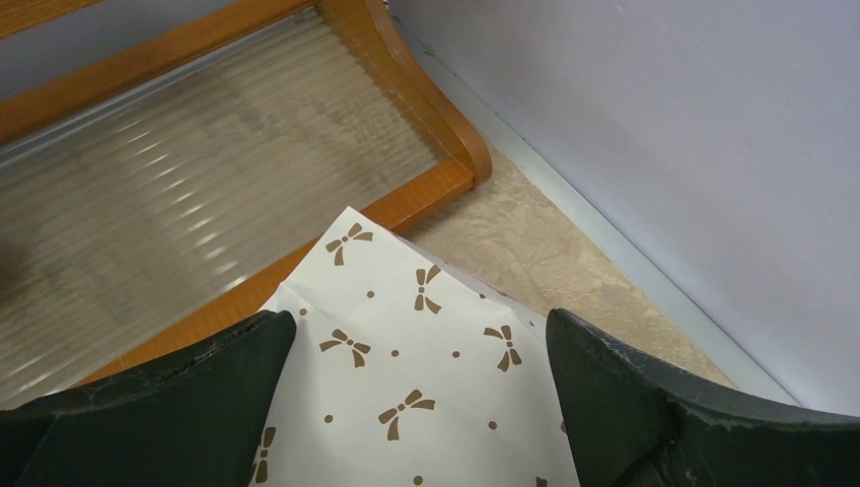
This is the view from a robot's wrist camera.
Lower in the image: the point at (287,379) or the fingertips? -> The point at (287,379)
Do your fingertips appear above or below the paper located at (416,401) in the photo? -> Above
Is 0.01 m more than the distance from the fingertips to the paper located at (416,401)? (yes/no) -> No
